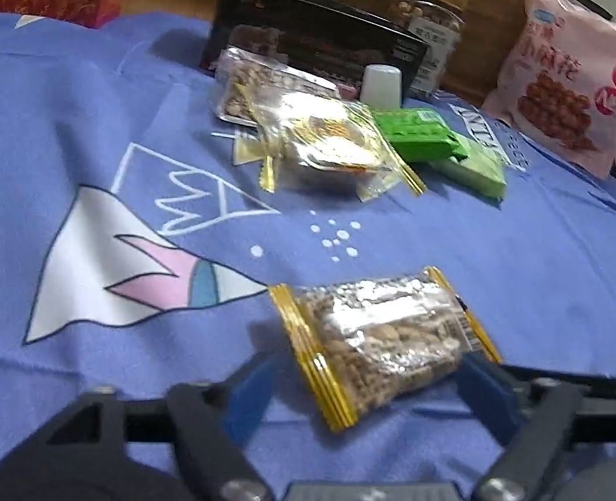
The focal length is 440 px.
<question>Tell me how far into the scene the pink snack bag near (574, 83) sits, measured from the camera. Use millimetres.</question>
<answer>roughly 485mm</answer>
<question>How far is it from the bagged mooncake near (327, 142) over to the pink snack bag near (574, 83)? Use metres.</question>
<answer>roughly 0.441m</answer>
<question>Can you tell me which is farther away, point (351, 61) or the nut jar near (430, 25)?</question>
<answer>the nut jar near (430, 25)</answer>
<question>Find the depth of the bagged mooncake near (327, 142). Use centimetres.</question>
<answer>roughly 26.1cm</answer>
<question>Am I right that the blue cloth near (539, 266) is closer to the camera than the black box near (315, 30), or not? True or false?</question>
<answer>true</answer>
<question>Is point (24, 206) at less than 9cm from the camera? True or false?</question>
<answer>false</answer>
